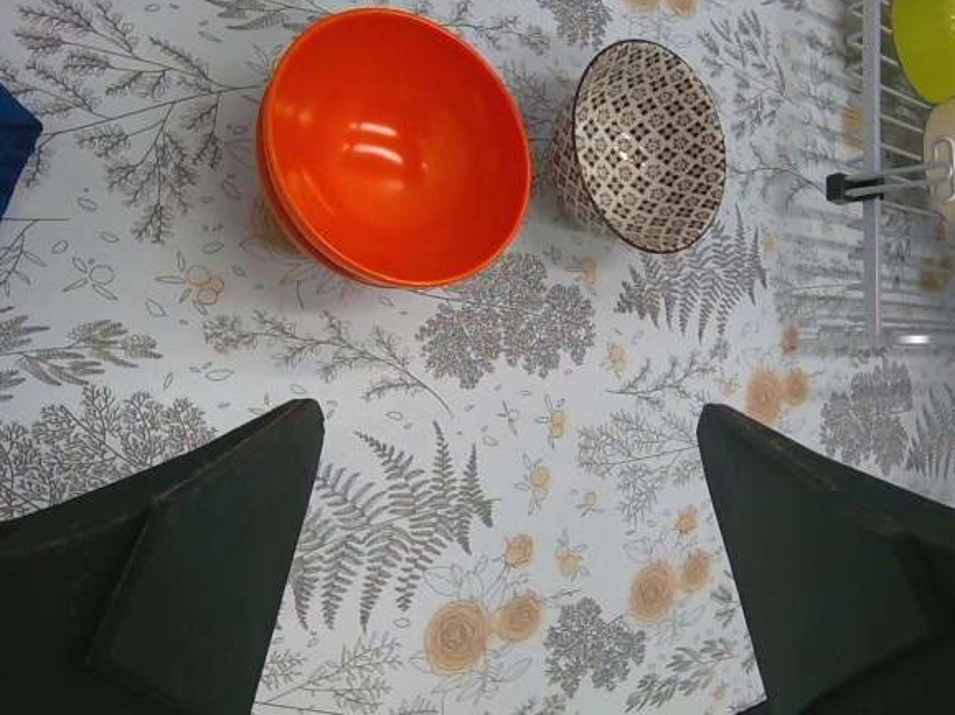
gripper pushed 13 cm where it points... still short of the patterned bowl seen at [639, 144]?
yes
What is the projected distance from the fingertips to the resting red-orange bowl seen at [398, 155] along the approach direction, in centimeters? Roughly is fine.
The resting red-orange bowl seen at [398, 155] is 17 cm ahead.
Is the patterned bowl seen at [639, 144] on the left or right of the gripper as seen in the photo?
Right, judging by the image.
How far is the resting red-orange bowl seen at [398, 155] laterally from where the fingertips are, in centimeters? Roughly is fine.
Best guess: 5 cm left.
